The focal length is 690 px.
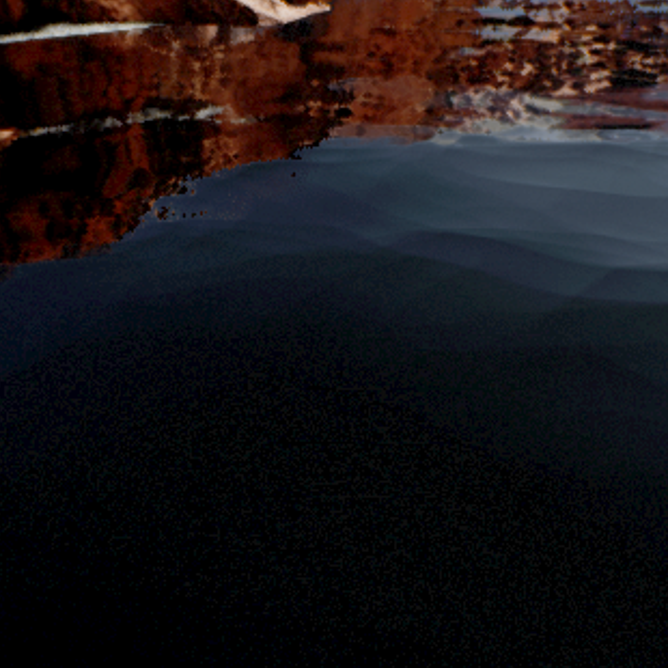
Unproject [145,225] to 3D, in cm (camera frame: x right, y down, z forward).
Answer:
(-440, -256, 1535)

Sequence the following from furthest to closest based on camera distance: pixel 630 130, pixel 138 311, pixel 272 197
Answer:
pixel 630 130, pixel 272 197, pixel 138 311

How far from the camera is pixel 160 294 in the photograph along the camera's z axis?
1275 cm

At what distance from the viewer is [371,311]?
41.5 ft

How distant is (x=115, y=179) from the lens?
17.8m

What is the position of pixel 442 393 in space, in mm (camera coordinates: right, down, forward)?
(1553, 820, 10742)

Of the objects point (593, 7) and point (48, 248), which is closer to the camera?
point (48, 248)

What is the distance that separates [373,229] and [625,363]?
6.12m

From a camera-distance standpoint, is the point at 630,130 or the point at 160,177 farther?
the point at 630,130

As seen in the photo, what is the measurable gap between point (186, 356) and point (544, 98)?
20.6m

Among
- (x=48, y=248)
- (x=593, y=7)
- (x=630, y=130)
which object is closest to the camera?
(x=48, y=248)

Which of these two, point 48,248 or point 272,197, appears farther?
point 272,197

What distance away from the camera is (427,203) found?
17079mm

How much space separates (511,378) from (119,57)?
1126 inches

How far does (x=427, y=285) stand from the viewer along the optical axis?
13.6 metres

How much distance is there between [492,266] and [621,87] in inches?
711

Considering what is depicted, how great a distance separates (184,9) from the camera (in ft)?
136

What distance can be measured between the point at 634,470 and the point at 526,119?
1707 cm

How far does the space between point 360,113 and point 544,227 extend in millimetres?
10286

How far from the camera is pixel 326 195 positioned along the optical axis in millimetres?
17343

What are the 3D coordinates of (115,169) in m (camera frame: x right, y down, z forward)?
(-6.21, -4.70, 18.48)

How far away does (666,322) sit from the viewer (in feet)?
42.1

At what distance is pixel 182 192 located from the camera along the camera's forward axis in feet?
56.2
